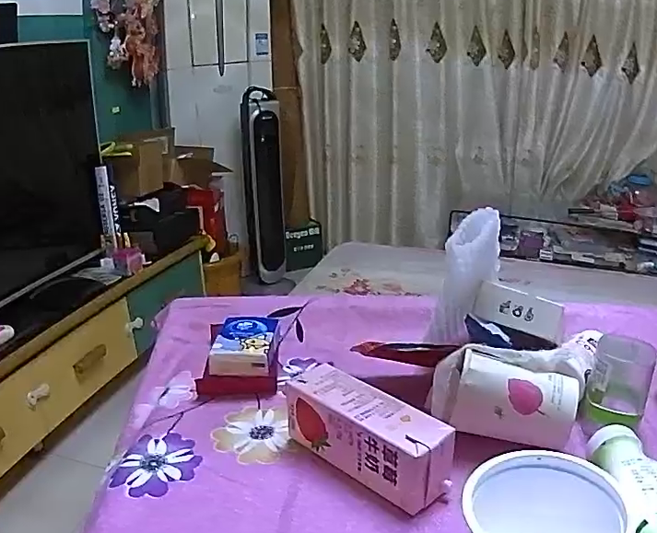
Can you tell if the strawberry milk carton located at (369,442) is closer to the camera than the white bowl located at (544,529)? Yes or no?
No

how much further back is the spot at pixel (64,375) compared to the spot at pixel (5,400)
The gap is 0.23 meters.

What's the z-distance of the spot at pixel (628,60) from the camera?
Roughly 2.41 meters.

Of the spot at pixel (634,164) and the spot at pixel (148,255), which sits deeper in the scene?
It's the spot at pixel (634,164).

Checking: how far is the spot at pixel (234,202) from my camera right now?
About 2.62 meters.

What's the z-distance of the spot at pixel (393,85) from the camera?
It's 2.82 meters away.

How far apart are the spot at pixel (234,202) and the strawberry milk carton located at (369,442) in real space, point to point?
Just about 2.38 meters.

